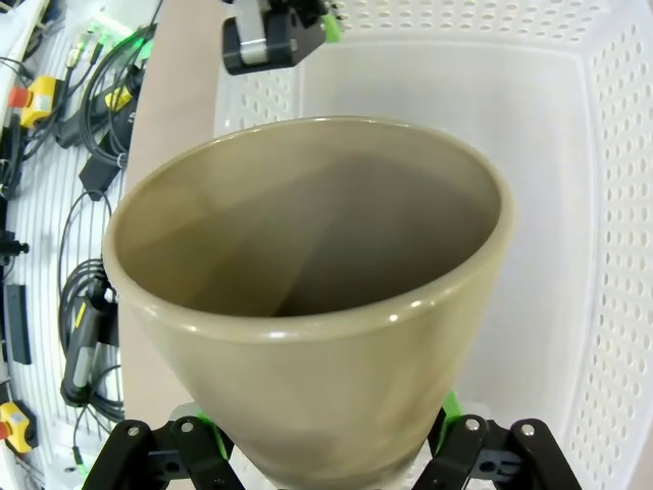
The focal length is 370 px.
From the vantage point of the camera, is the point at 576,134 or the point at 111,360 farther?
the point at 111,360

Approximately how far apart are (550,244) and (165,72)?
12.61 inches

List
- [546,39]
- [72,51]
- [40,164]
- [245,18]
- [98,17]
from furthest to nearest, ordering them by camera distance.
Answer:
[40,164], [72,51], [98,17], [546,39], [245,18]

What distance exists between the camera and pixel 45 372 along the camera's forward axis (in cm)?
50.0

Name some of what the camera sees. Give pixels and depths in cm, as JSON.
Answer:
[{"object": "basket floor", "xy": [551, 153], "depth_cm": 19.7}, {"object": "table", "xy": [61, 153], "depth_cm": 49.5}, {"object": "cup", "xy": [307, 338], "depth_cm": 5.0}]

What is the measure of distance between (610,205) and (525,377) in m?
0.117

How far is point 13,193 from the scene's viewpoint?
52.4 cm

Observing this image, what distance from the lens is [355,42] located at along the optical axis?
8.94 inches

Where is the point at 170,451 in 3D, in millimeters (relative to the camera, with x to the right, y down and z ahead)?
(-44, 53, 86)

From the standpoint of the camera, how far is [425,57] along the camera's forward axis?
0.217 meters

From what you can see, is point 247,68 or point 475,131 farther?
point 475,131

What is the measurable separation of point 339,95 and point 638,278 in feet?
0.695

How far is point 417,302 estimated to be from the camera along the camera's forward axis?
0.170 ft

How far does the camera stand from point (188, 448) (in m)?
0.085

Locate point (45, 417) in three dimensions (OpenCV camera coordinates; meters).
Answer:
(-0.533, 0.298, 0.504)

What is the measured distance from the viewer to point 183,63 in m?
0.265

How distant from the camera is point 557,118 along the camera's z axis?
19.6 centimetres

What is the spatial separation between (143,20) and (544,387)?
0.645 m
